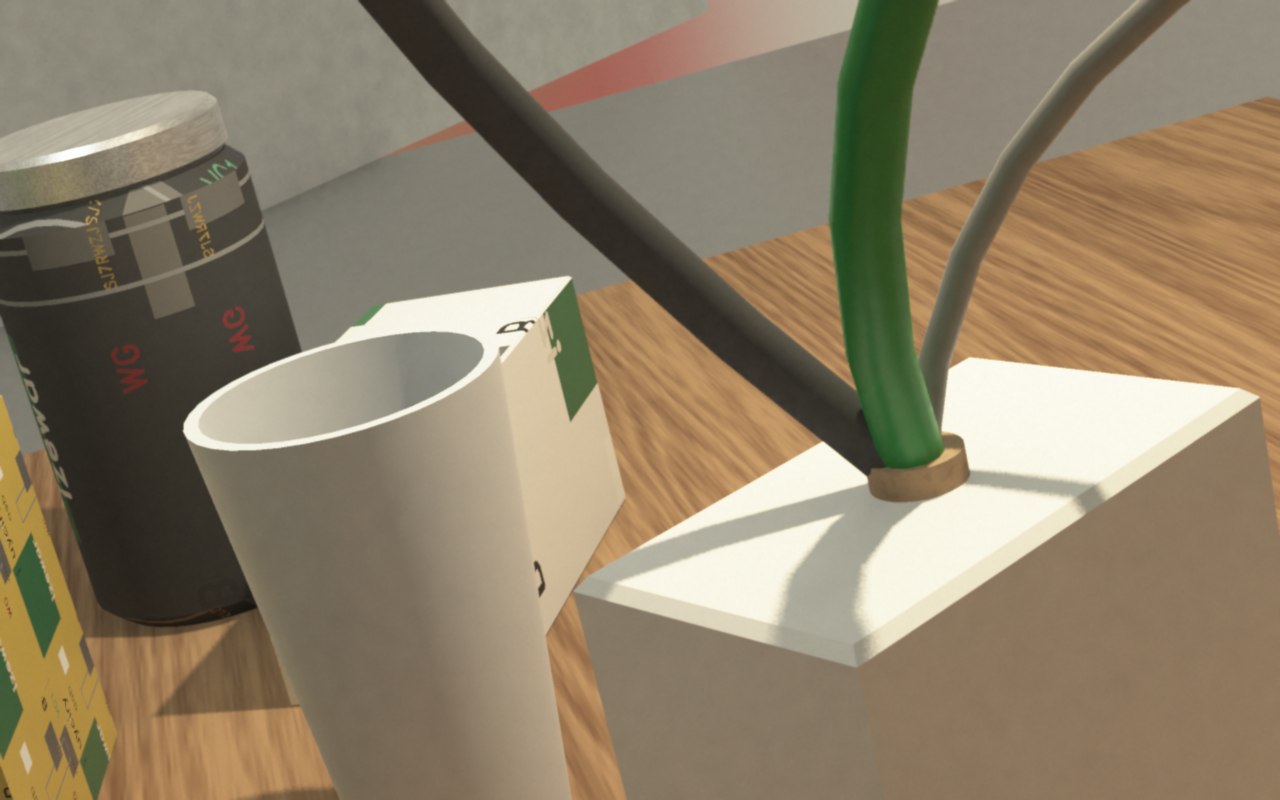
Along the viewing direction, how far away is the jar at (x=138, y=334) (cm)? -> 59.9
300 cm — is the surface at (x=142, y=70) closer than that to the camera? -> No.
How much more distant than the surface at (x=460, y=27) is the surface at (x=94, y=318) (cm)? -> 29.8
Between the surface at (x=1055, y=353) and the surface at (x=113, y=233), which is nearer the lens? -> surface at (x=113, y=233)
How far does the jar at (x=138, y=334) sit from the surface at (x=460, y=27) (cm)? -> 32.3
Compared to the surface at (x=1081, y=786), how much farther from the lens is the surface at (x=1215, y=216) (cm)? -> 46.2
